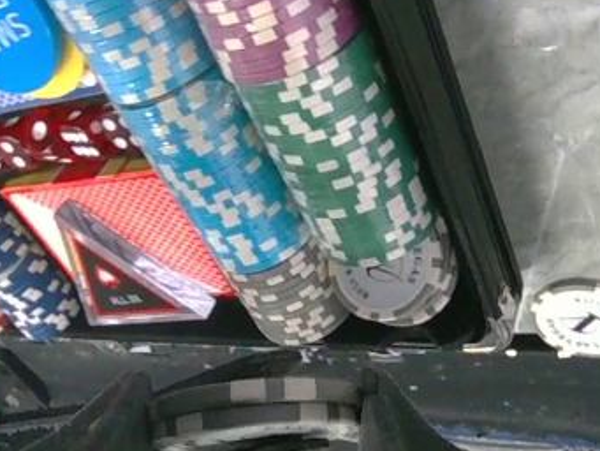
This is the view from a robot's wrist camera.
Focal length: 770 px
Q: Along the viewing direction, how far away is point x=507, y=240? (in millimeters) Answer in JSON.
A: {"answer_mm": 253}
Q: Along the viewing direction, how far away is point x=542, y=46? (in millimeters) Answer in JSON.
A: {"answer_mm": 215}
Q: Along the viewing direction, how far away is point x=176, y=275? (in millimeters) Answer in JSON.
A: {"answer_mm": 308}
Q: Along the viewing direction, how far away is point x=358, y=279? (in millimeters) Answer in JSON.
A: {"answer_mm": 251}
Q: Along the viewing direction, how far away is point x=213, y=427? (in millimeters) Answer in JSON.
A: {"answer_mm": 132}
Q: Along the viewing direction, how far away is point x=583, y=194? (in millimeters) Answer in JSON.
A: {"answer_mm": 245}
